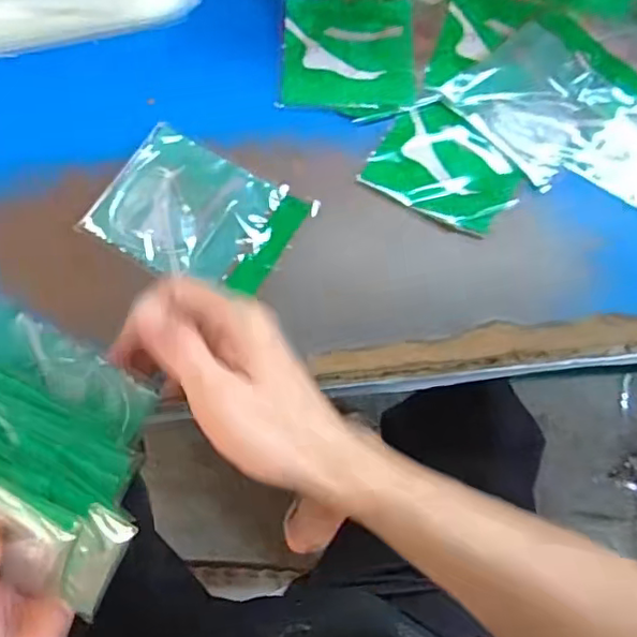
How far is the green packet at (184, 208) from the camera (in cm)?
45.5
